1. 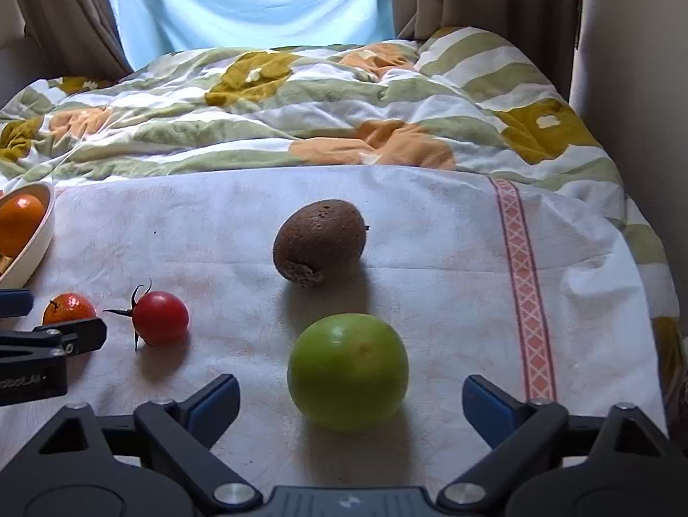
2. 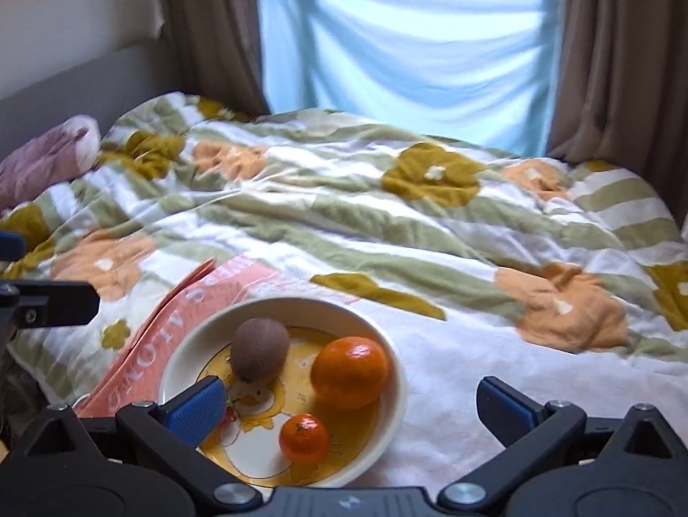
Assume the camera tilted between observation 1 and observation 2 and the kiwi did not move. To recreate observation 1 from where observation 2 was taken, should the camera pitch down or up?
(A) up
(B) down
B
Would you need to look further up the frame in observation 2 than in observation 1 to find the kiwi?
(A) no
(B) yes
A
